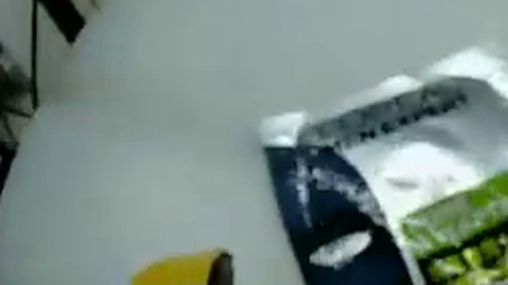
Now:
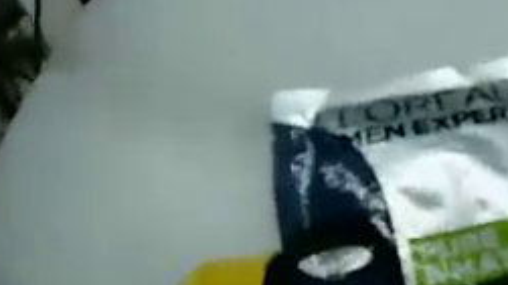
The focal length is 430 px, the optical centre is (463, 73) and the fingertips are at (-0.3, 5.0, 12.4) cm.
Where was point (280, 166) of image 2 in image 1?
[277, 181]
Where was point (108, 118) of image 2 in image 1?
[110, 148]
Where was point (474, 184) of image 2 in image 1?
[440, 165]
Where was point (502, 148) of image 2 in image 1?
[457, 133]
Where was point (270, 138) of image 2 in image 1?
[263, 158]
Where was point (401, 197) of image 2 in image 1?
[384, 186]
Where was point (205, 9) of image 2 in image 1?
[186, 40]
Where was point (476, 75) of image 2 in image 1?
[426, 77]
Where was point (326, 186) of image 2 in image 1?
[320, 189]
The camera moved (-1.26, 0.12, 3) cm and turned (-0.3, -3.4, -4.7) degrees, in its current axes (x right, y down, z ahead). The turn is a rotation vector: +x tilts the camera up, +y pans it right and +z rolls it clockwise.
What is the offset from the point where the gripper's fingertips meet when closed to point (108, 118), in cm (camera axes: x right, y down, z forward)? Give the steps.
Same point in image 1: (110, 148)
Lens distortion: too large to triangulate
Estimated depth ~ 15.3 cm
Right of the camera ~ -17.1 cm
Down from the camera ~ 2.2 cm
From the fingertips = (right, down, depth) - fingertips = (-17.1, 2.2, 15.3) - (-0.3, 5.0, 12.4) = (-16.8, -2.8, 2.9) cm
Between the fingers? no
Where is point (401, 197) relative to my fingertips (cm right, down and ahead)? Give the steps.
Same point in image 1: (384, 186)
Lens distortion: small
With the camera's turn undone = (384, 186) rotated by (0.3, 3.4, 4.7) degrees = (401, 177)
Disparity in y = 177 - 197 = -20 px
Pixels from centre = 177 - 73 = 104 px
Depth = (focal length * move down - pixels from centre * move ahead) / disparity = (430 * 0.12 - 104 * 3) / (-20) = (51.6 - 312) / (-20) = -260.4 / (-20) = 13.0 cm
Right of the camera ~ -1.9 cm
Down from the camera ~ 3.9 cm
From the fingertips = (right, down, depth) - fingertips = (-1.9, 3.9, 13.0) - (-0.3, 5.0, 12.4) = (-1.6, -1.1, 0.6) cm
Between the fingers? maybe
